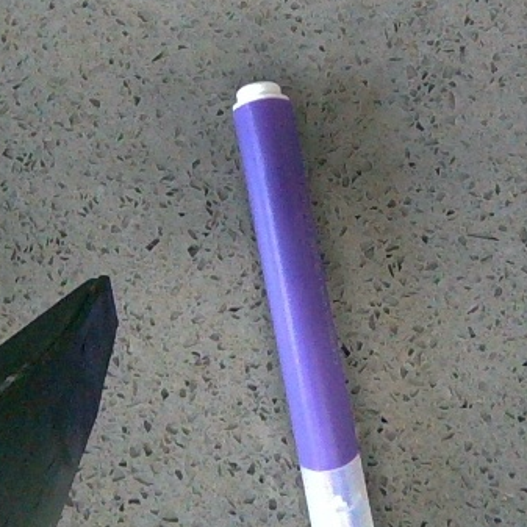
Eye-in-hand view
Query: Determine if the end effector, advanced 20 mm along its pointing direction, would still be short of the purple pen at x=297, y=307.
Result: yes
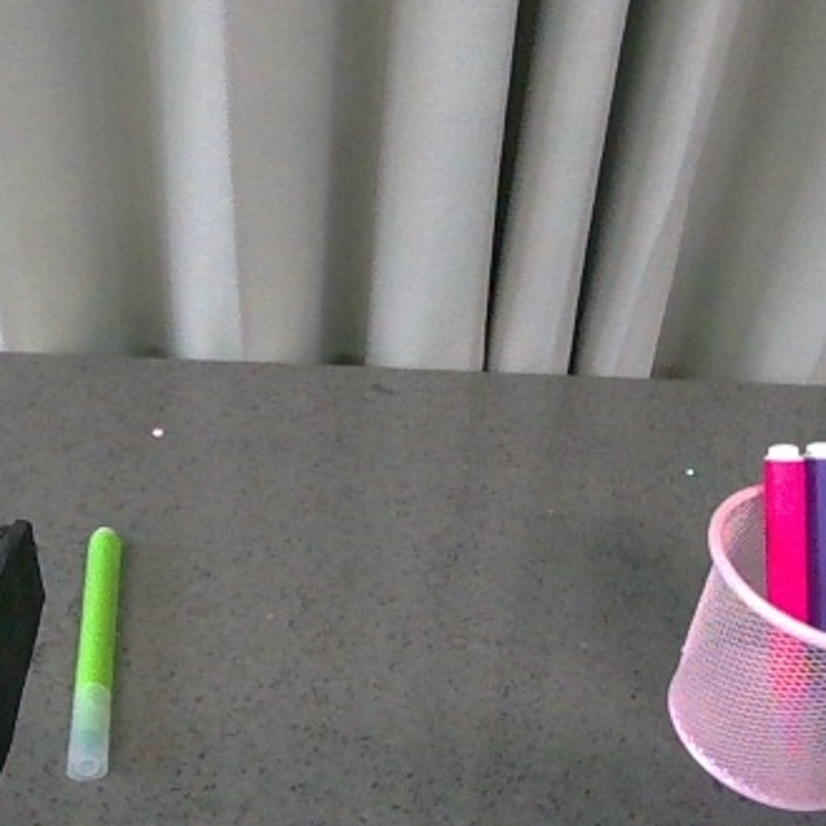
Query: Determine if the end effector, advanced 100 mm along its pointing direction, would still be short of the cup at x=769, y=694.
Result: yes
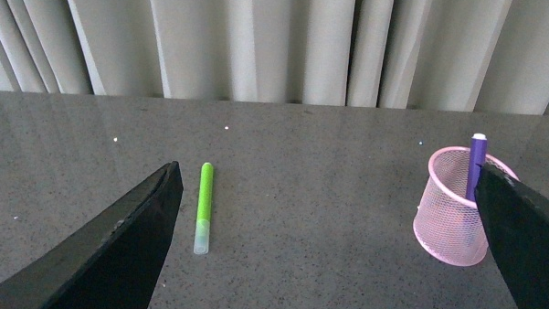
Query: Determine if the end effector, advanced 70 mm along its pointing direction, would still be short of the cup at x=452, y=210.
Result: yes
